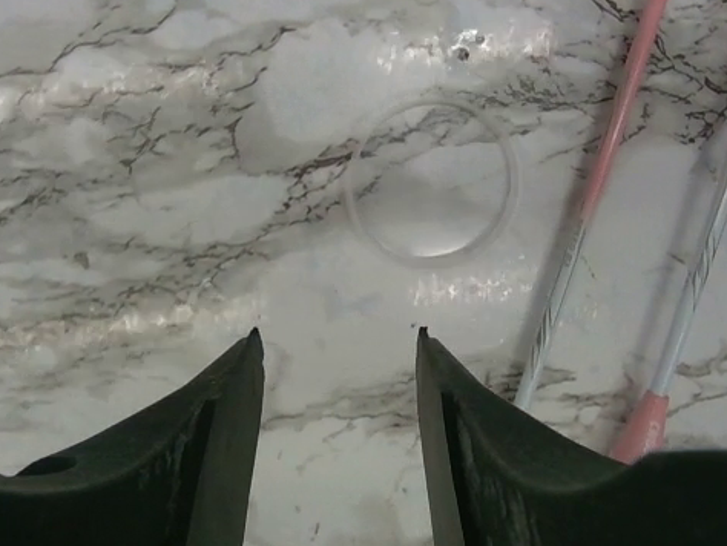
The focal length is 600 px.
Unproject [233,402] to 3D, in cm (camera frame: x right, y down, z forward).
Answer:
(-2.5, 2.5, 11.5)

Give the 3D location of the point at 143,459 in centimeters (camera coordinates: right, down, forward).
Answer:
(-2.9, 2.4, 7.8)

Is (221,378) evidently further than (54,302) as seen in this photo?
No

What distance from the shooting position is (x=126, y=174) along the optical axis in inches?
8.89

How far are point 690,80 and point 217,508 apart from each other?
224 millimetres

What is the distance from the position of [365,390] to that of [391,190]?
0.085 m

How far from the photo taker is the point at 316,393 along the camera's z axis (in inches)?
10.07

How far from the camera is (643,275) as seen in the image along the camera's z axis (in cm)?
24.8

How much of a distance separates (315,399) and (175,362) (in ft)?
0.197

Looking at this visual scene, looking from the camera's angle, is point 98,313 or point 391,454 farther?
point 391,454

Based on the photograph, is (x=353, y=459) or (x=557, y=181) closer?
(x=557, y=181)

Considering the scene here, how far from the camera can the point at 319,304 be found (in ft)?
0.802

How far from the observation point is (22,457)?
25.8 centimetres

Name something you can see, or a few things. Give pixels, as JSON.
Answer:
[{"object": "clear round lid", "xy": [431, 180]}]

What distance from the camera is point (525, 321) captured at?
0.251m

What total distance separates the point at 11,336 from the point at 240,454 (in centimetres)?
16.8

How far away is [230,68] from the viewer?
21.7 centimetres

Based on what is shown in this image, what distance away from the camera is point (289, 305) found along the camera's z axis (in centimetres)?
24.4
